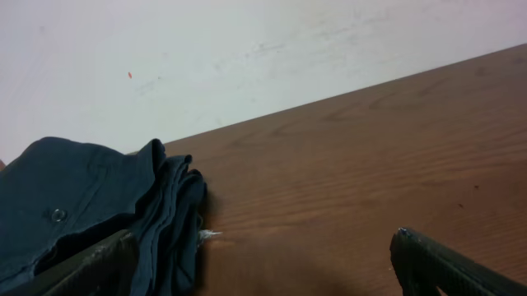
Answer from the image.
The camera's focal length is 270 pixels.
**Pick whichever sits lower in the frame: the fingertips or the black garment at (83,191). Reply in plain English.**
The fingertips are lower in the frame.

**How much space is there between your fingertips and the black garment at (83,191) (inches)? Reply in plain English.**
About 12.0in.

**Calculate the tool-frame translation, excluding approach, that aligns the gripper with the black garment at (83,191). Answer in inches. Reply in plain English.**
It's 8.4in to the left and 4.4in down in the gripper's frame.

